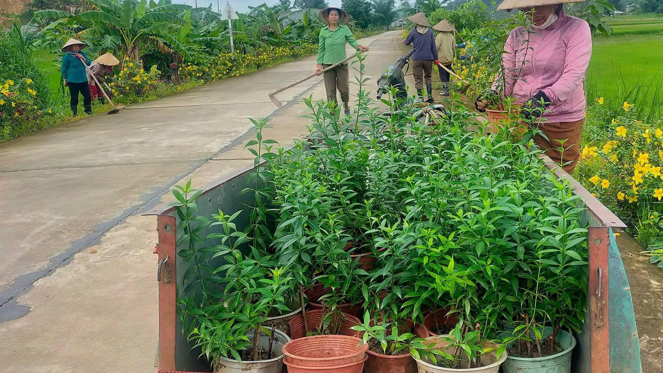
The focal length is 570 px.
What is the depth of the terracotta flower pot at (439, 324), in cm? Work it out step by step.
Opposite edges: (416, 327), (458, 320)
Physical span: about 14.5 cm
Apparent span = sqrt((458 - 416)^2 + (327 - 320)^2) = 43 px
Depth = focal length * physical span / apparent span = 570 * 14.5 / 43 = 192.2 cm
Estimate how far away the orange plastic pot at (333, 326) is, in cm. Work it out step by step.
Opposite edges: (289, 326), (360, 321)
Physical span: about 25.5 cm
Apparent span = sqrt((360 - 289)^2 + (326 - 321)^2) = 71 px
Depth = focal length * physical span / apparent span = 570 * 25.5 / 71 = 204.7 cm
